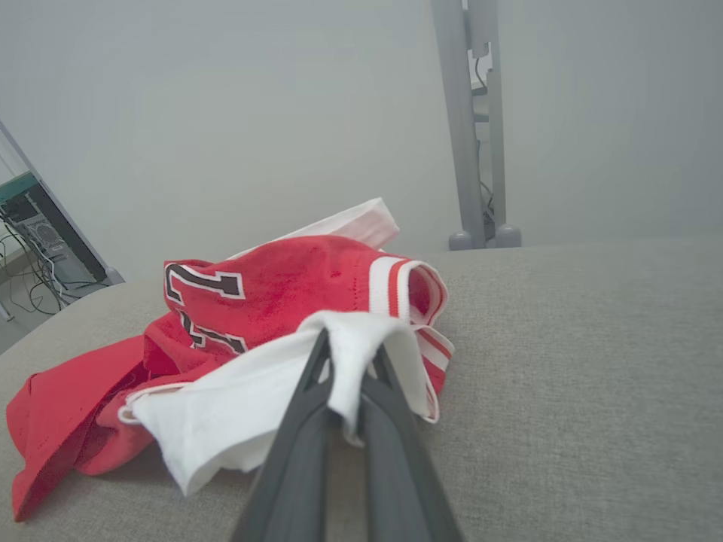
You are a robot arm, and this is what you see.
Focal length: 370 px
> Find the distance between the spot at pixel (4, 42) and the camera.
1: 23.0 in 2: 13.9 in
1
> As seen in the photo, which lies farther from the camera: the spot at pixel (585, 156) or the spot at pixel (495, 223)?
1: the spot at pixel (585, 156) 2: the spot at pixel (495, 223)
2
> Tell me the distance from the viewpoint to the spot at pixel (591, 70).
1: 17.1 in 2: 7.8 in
1
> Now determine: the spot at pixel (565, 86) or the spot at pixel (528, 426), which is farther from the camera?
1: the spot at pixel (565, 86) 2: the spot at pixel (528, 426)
1
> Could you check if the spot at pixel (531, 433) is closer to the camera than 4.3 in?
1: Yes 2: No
2
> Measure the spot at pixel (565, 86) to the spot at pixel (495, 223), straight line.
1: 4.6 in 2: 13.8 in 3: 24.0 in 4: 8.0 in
4
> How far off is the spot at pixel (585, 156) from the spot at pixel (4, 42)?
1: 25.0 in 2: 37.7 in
2
